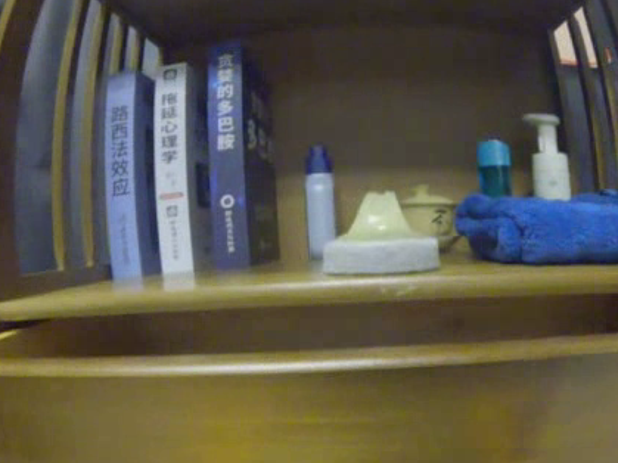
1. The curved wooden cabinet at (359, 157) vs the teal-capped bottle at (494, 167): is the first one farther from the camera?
Yes.
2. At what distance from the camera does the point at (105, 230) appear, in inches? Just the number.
18
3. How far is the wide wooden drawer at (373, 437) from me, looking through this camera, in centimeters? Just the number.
13
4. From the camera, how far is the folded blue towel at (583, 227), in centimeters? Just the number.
29
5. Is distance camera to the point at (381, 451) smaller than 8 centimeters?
No.
